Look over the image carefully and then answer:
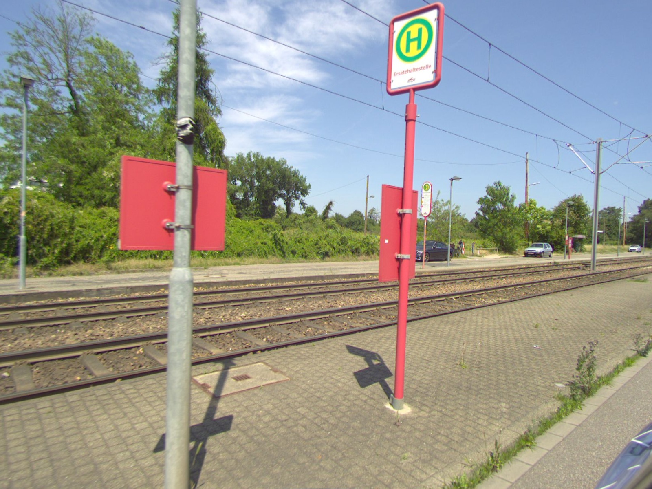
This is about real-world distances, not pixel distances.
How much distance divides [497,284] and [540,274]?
5793 millimetres

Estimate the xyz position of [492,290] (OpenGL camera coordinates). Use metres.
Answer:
(5.16, -1.37, -12.65)

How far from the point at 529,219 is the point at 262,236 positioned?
35.8 m

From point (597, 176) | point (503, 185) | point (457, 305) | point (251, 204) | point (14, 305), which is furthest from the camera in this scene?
point (251, 204)

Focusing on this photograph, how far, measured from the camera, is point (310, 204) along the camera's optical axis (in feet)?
242

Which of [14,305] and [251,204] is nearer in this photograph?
[14,305]

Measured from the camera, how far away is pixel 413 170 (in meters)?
3.31

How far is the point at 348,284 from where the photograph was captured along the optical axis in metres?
13.3

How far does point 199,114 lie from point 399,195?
1.84m

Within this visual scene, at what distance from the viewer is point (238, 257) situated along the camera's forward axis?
66.3ft

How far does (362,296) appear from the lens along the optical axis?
10597 mm

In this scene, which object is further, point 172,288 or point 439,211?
point 439,211

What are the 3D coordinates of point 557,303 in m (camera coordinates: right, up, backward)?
(4.95, -1.21, -8.76)

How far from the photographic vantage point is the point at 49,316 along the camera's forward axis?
7.39 m

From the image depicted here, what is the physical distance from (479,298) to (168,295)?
8.03m

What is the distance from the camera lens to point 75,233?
15063 mm

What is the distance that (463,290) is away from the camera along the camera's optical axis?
41.5 ft

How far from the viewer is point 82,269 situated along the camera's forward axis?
49.0 feet

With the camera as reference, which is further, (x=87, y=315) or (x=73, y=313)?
(x=73, y=313)

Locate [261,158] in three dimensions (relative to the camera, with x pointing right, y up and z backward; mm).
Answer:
(-11383, 14701, -71571)

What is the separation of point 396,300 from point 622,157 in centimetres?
2080

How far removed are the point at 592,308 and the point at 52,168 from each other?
2523 cm

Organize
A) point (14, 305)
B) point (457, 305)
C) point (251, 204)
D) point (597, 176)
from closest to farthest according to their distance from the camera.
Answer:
point (14, 305)
point (457, 305)
point (597, 176)
point (251, 204)
